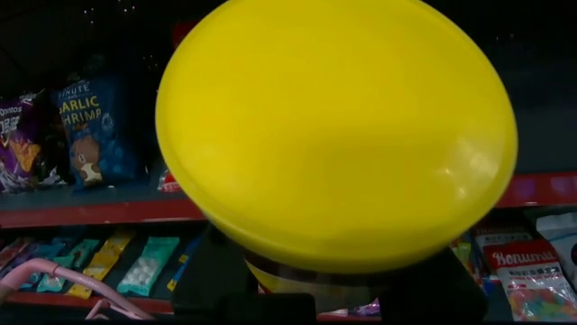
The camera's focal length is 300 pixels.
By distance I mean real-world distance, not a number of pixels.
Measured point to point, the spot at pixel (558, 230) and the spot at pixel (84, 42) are 46.1 inches apart.
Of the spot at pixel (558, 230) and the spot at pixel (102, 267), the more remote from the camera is the spot at pixel (102, 267).
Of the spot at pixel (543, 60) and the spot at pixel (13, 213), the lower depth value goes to the spot at pixel (543, 60).
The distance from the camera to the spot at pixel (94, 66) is 25.8 inches.
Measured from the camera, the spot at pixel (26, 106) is 26.9 inches away.
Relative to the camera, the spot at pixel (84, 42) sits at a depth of 27.4 inches.
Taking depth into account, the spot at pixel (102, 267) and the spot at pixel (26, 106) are 22.2 inches apart.
